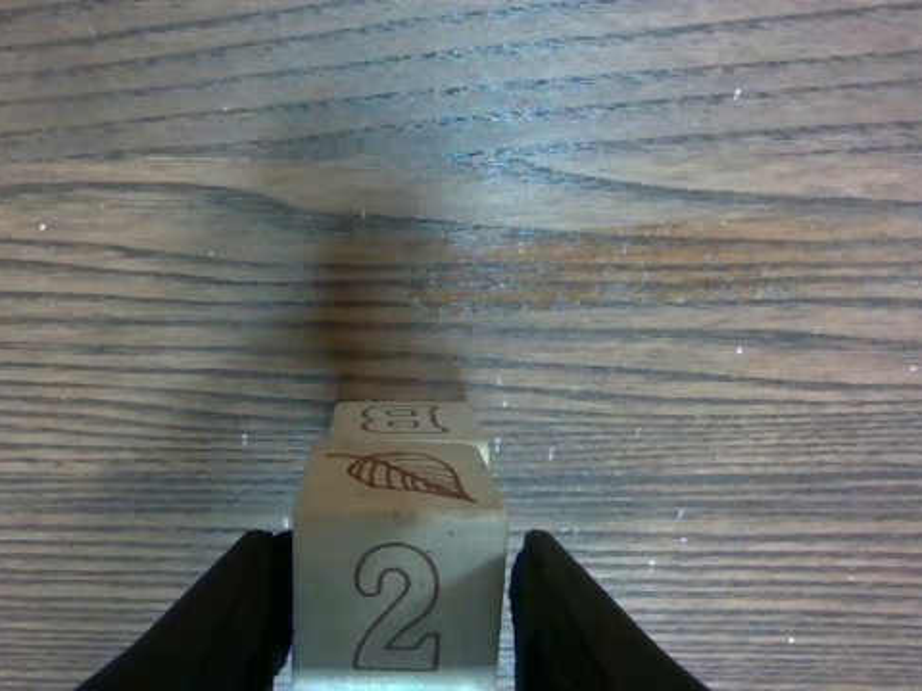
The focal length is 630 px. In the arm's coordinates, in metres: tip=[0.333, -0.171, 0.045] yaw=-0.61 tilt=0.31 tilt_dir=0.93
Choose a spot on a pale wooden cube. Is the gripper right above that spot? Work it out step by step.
Pale wooden cube: at (400, 509)
Spot straight below the gripper: (376, 567)
Offset right in the image ≈ 0.004 m
Offset up in the image ≈ 0.012 m
Image right, in the arm's axes = (cos(yaw), sin(yaw)) = (cos(-0.61), sin(-0.61)) = (0.820, -0.573)
Image up, in the arm's axes = (-sin(yaw), cos(yaw)) = (0.573, 0.820)
Move = offset right × image right + offset up × image up = 0.004 × (0.820, -0.573) + 0.012 × (0.573, 0.820) = (0.010, 0.008) m
Goal = tip + move = (0.333, -0.171) + (0.010, 0.008) = (0.343, -0.163) m
Length of the move = √(0.010² + 0.008²) = 0.013 m
Lined up (within 0.02 m)? 0.013 < 0.02, so yes
